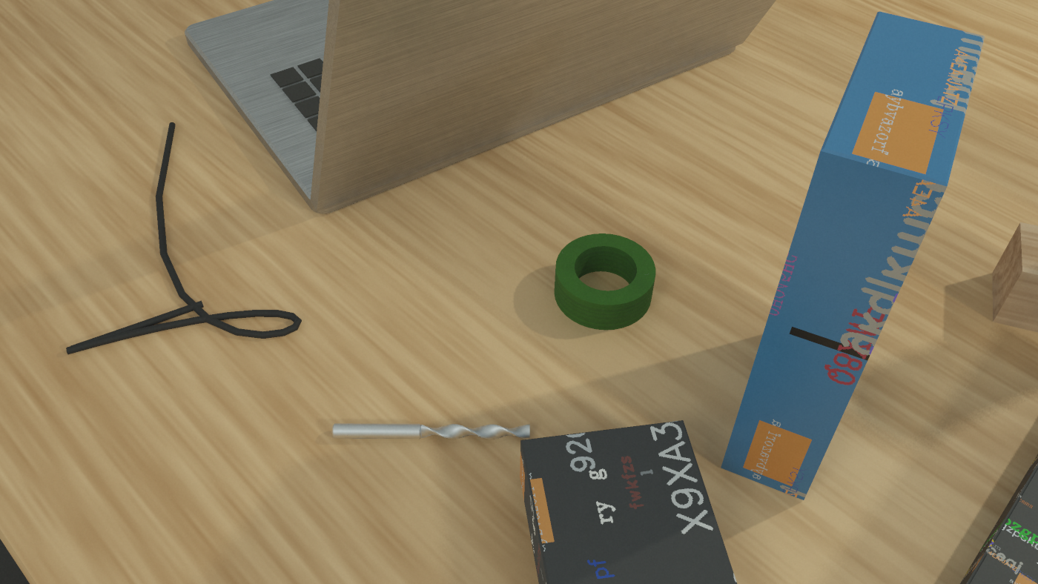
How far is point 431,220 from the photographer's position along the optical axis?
527 mm

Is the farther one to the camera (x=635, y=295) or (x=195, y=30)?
(x=195, y=30)

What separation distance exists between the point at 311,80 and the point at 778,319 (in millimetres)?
372

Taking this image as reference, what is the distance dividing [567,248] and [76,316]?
0.254 meters

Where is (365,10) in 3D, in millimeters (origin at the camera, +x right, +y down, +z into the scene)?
(-61, -111, 368)

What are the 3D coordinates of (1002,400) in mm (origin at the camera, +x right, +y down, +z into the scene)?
(231, 52, 446)

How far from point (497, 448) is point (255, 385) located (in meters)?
0.122

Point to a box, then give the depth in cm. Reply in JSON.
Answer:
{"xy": [853, 244], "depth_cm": 30.4}

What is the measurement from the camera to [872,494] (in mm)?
410

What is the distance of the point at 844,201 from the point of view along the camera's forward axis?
29.4 centimetres

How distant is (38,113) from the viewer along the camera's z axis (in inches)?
23.26

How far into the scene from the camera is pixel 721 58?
64.2cm

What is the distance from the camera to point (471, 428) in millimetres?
424

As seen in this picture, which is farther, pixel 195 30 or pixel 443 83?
pixel 195 30

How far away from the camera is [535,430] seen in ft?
1.413

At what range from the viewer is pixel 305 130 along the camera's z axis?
56.3cm

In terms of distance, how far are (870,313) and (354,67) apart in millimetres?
234

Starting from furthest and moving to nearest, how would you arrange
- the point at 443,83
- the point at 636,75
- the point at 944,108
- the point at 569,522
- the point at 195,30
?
1. the point at 195,30
2. the point at 636,75
3. the point at 443,83
4. the point at 569,522
5. the point at 944,108
